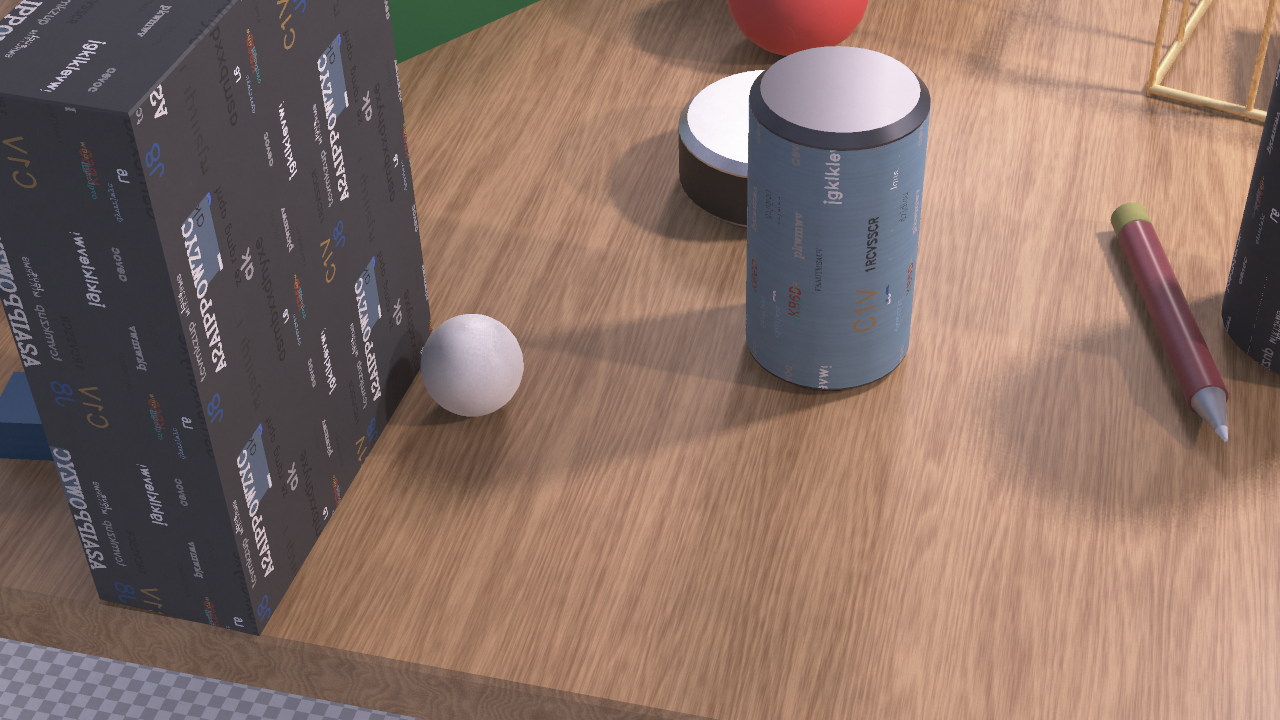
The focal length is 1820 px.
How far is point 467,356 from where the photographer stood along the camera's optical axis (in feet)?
2.255

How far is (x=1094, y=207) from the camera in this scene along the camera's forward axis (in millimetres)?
807

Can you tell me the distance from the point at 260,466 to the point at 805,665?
7.67 inches

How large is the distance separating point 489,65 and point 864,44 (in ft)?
0.619

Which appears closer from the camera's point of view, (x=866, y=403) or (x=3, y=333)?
(x=866, y=403)

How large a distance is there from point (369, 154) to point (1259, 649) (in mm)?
352

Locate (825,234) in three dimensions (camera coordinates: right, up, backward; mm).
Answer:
(68, 46, -665)

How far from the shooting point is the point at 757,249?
692mm

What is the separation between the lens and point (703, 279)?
2.545 feet

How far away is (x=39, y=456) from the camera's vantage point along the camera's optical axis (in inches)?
27.59

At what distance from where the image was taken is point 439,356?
69.1cm

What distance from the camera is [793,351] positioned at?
2.317ft

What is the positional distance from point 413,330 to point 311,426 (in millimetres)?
90

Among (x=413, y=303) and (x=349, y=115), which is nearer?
(x=349, y=115)

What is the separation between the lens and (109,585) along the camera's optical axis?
638 mm

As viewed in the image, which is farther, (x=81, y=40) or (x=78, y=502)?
(x=78, y=502)

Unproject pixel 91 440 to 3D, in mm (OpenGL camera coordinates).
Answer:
(-177, -26, -588)
